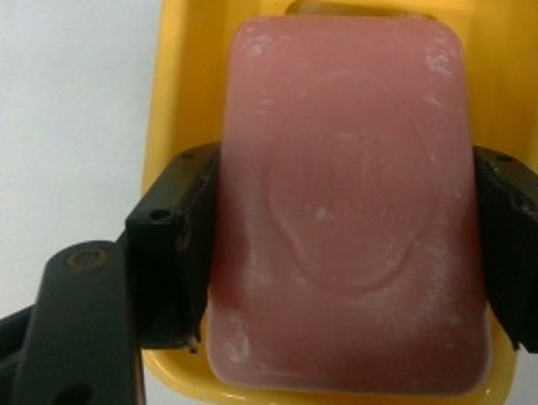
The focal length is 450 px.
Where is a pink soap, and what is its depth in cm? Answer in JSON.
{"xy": [350, 210], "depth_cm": 8.4}
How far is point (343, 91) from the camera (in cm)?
8.6
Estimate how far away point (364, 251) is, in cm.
8.3
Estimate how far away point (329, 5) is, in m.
0.122
